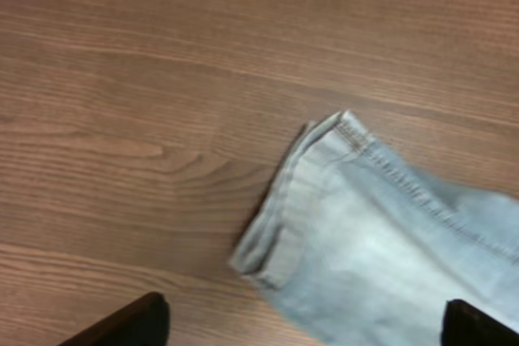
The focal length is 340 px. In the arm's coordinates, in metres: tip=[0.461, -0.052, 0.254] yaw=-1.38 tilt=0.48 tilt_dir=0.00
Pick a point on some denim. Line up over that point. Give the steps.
Denim: pixel (376, 242)
Where the gripper would land: (281, 228)
Error right in the picture ≈ 0.099 m
Error up in the picture ≈ -0.014 m
Picture right, in the arm's axes = (cos(yaw), sin(yaw)) = (cos(-1.38), sin(-1.38)) = (0.190, -0.982)
Picture up, in the arm's axes = (-sin(yaw), cos(yaw)) = (0.982, 0.190)
Move = error right * picture right + error up * picture up = 0.099 * (0.190, -0.982) + (-0.014) * (0.982, 0.190) = (0.005, -0.100) m
New position = tip + move = (0.461, -0.052) + (0.005, -0.100) = (0.466, -0.152) m
Distance to move = sqrt(0.005^2 + (-0.100)^2) = 0.100 m
Already lined up (within 0.02 m)? 0.100 >= 0.02, so no
